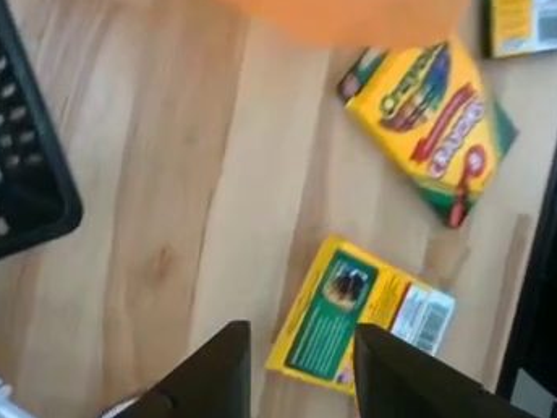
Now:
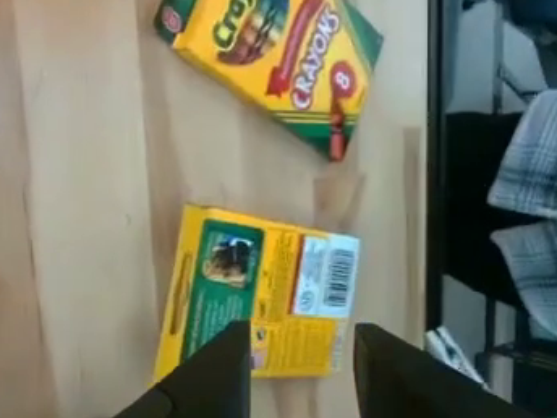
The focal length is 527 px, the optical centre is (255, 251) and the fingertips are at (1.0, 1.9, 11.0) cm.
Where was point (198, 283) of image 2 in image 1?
[317, 298]
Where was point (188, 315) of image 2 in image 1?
[303, 321]
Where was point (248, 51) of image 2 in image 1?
[404, 122]
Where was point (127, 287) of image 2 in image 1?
[262, 285]
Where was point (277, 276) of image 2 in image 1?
[380, 310]
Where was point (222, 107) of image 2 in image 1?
[372, 162]
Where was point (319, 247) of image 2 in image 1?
[420, 297]
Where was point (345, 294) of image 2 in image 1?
[432, 343]
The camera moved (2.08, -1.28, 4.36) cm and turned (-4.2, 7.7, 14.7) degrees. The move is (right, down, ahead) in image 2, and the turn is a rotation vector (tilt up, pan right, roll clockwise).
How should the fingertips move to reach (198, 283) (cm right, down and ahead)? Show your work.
Same point in image 1: (317, 298)
Lens distortion: small
Without the rotation = (317, 298) rotated by (4.2, -7.7, -14.7) degrees = (251, 251)
Disparity in x = 251 - 198 = 53 px
Pixels from centre = 251 - 255 = -4 px
Depth = (focal length · move right - pixels from centre · move ahead) / disparity = (527 · 2.08 - (-4) · 4.36) / 53 = (1096.16 - (-17.44)) / 53 = 1113.6 / 53 = 21.0 cm
Right of the camera = (x - centre x) · depth / focal length = (198 - 255) · 21.0 / 527 = -2.3 cm
Down from the camera = (y - centre y) · depth / focal length = (283 - 251) · 21.0 / 527 = 1.3 cm
From the fingertips = (right, down, depth) - fingertips = (-2.3, 1.3, 21.0) - (1.0, 1.9, 11.0) = (-3.3, -0.6, 10.0) cm
Would closing now pinch that exact spot? no
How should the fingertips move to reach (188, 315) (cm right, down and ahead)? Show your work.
Same point in image 1: (303, 321)
Lens distortion: small
Without the rotation = (303, 321) rotated by (4.2, -7.7, -14.7) degrees = (244, 277)
Disparity in x = 244 - 188 = 56 px
Pixels from centre = 244 - 255 = -11 px
Depth = (focal length · move right - pixels from centre · move ahead) / disparity = (527 · 2.08 - (-11) · 4.36) / 56 = (1096.16 - (-47.96)) / 56 = 1144.12 / 56 = 20.4 cm
Right of the camera = (x - centre x) · depth / focal length = (188 - 255) · 20.4 / 527 = -2.6 cm
Down from the camera = (y - centre y) · depth / focal length = (315 - 251) · 20.4 / 527 = 2.5 cm
From the fingertips = (right, down, depth) - fingertips = (-2.6, 2.5, 20.4) - (1.0, 1.9, 11.0) = (-3.6, 0.6, 9.4) cm
Would closing now pinch that exact spot? no
